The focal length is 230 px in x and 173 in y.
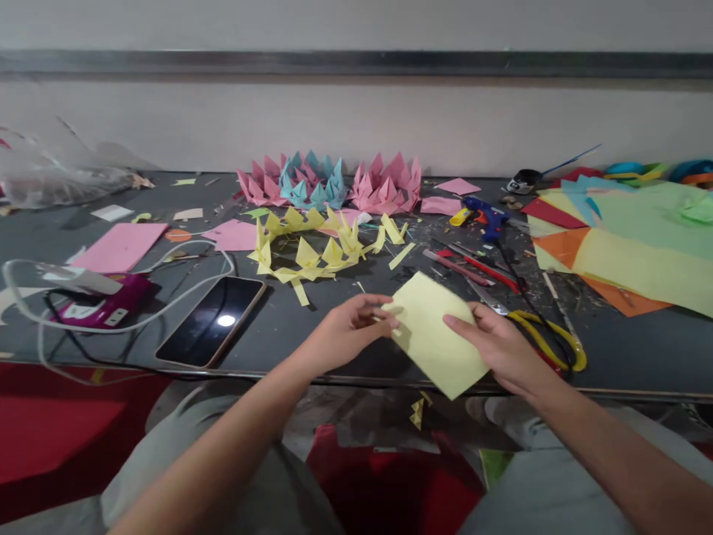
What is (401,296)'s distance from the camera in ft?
0.998

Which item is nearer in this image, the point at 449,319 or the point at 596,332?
the point at 449,319

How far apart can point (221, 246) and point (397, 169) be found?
16.61 inches

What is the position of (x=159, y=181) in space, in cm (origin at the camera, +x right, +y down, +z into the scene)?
(-47.8, -27.9, 59.6)

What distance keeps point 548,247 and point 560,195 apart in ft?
0.755

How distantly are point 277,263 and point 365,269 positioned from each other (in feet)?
0.499

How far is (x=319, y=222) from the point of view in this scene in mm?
436

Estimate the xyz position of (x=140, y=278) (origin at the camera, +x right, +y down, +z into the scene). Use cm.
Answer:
(-31.7, 2.2, 36.3)

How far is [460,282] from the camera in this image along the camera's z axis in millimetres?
357

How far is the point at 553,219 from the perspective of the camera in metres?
0.460

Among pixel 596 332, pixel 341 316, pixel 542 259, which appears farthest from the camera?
pixel 542 259

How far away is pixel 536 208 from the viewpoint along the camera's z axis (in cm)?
48.7

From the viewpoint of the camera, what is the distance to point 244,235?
1.505ft

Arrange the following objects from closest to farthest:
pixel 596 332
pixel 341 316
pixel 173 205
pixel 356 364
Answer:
pixel 341 316
pixel 356 364
pixel 596 332
pixel 173 205

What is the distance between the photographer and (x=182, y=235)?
456 millimetres

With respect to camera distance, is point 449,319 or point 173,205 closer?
point 449,319

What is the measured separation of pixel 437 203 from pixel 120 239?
2.034 ft

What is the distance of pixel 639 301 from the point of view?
12.87 inches

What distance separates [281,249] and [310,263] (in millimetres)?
104

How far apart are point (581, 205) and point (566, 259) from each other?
0.738ft

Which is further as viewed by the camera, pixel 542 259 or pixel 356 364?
pixel 542 259

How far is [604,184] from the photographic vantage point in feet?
1.714

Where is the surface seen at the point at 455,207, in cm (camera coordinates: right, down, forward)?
(21.5, -17.3, 49.8)
